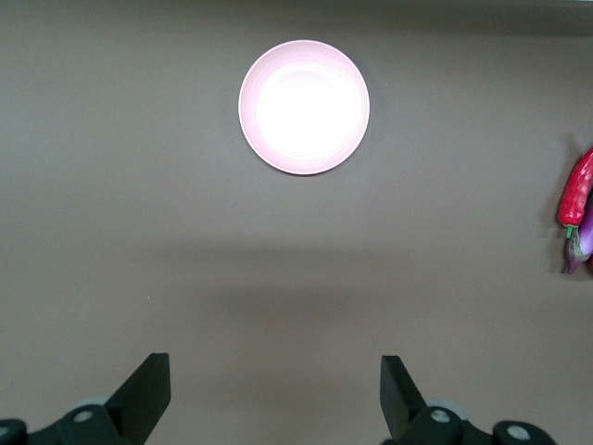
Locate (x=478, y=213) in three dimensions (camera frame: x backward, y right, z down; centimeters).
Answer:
(-58.3, 29.2, -2.1)

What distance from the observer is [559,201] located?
58.4 centimetres

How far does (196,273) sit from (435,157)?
0.429m

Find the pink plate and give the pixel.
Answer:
(305, 107)

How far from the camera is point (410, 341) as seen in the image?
1.991ft

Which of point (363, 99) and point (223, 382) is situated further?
point (223, 382)

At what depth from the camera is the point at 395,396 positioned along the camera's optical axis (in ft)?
0.411

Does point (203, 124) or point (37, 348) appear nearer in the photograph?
point (203, 124)

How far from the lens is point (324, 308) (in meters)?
0.598

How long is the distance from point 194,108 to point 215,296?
30.0cm

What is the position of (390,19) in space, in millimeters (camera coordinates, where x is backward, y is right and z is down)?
(-545, 139, -317)

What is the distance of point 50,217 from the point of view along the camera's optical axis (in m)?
0.572

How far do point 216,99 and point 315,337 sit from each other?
0.417 m

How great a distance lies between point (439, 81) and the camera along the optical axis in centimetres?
55.7

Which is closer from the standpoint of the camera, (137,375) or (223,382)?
(137,375)

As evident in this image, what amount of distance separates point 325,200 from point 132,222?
312 millimetres

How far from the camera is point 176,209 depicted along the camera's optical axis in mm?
573

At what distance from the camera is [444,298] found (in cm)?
59.9
